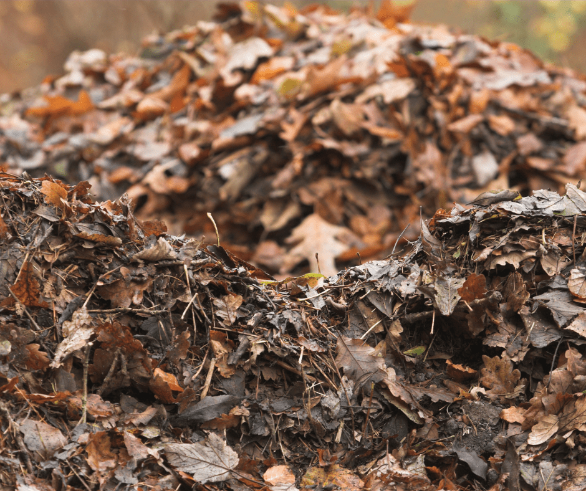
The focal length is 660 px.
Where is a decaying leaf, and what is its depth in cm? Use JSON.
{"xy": [203, 458], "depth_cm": 71.1}
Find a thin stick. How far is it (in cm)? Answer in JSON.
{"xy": [85, 384], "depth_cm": 71.5}
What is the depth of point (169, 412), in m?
0.747
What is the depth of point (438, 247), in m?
0.856
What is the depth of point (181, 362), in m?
0.769
